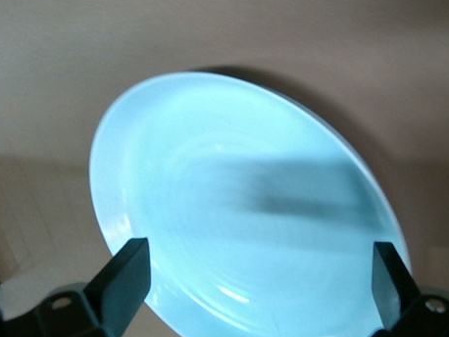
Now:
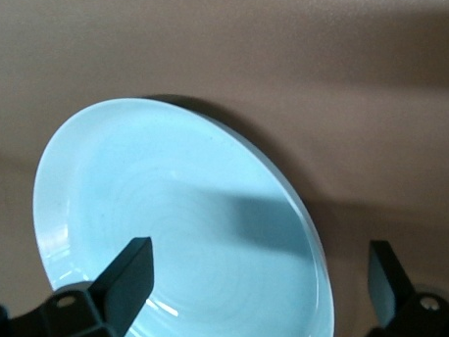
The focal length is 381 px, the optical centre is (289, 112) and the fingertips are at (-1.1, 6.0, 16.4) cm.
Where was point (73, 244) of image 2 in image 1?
[135, 232]
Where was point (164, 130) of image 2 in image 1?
[202, 104]
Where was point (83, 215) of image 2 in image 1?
[140, 202]
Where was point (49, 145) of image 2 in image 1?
[95, 140]
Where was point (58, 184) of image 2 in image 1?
[111, 177]
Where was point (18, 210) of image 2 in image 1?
[80, 210]
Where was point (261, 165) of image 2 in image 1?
[306, 121]
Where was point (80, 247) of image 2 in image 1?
[143, 234]
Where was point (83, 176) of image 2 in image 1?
[133, 166]
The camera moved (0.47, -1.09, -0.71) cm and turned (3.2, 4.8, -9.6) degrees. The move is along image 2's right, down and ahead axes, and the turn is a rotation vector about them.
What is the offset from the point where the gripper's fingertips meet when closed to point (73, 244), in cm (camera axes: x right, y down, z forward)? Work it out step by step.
Same point in image 1: (135, 232)
Lens distortion: small
With the camera's turn undone = (135, 232) rotated by (-3.2, -4.8, 9.6) degrees = (72, 229)
Parallax in y = 229 - 244 = -15 px
Pixels from centre = 229 - 112 = 117 px
Depth = (focal length × move down - pixels from centre × move ahead) / parallax = (381 × (-1.09) - 117 × (-0.71)) / (-15) = (-415.29 - (-83.07)) / (-15) = -332.22 / (-15) = 22.1 cm
Right of the camera ≈ -12.7 cm
Down from the camera ≈ 7.8 cm
Offset = (right, down, depth) - fingertips = (-12.7, 7.8, 22.1) - (-1.1, 6.0, 16.4) = (-11.6, 1.8, 5.7) cm
Is that point where the fingertips would close? no
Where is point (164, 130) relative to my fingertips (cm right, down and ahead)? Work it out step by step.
Same point in image 1: (202, 104)
Lens distortion: small
With the camera's turn undone = (202, 104) rotated by (-3.2, -4.8, 9.6) degrees = (169, 108)
Parallax in y = 108 - 130 = -22 px
Pixels from centre = 108 - 112 = -4 px
Depth = (focal length × move down - pixels from centre × move ahead) / parallax = (381 × (-1.09) - (-4) × (-0.71)) / (-22) = (-415.29 - 2.84) / (-22) = -418.13 / (-22) = 19.0 cm
Right of the camera = (x - centre x) × depth / focal length = (164 - 289) × 19.0 / 381 = -6.2 cm
Down from the camera = (y - centre y) × depth / focal length = (130 - 112) × 19.0 / 381 = 0.9 cm
Offset = (right, down, depth) - fingertips = (-6.2, 0.9, 19.0) - (-1.1, 6.0, 16.4) = (-5.1, -5.1, 2.6) cm
Is that point where the fingertips would close? no
